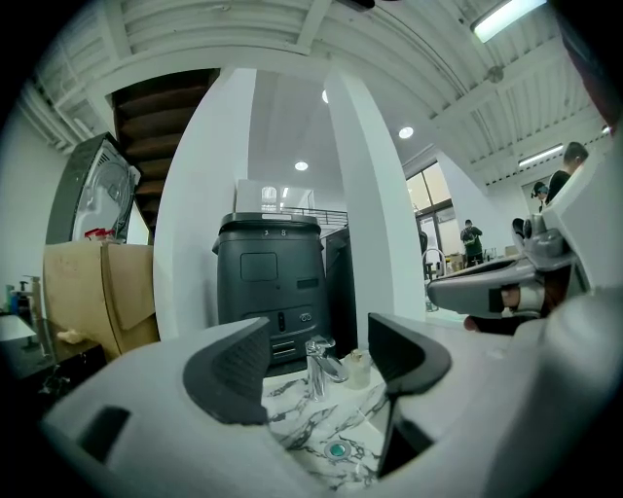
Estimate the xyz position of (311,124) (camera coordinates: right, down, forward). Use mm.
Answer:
(-119, -4091, 4074)

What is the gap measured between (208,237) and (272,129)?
5070 millimetres

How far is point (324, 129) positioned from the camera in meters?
4.312

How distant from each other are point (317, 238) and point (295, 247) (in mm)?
160

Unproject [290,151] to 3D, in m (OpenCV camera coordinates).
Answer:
(-0.944, -3.606, 4.962)

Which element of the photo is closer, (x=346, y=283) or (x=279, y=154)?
(x=346, y=283)

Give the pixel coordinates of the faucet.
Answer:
[318, 368]

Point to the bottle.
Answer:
[357, 368]

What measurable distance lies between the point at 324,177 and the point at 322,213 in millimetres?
1737

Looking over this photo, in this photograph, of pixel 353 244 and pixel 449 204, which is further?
pixel 449 204

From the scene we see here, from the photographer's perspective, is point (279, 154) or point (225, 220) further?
point (279, 154)

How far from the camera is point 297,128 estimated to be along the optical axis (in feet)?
13.696

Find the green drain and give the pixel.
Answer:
(337,448)

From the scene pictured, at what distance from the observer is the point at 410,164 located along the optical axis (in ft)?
16.376

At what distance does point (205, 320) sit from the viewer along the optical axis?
0.643 m

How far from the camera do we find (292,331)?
0.610 metres

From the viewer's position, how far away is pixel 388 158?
1.909 ft

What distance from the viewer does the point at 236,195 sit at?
5.587 feet

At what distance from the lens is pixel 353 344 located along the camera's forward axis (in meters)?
0.815

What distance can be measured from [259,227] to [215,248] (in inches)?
10.39
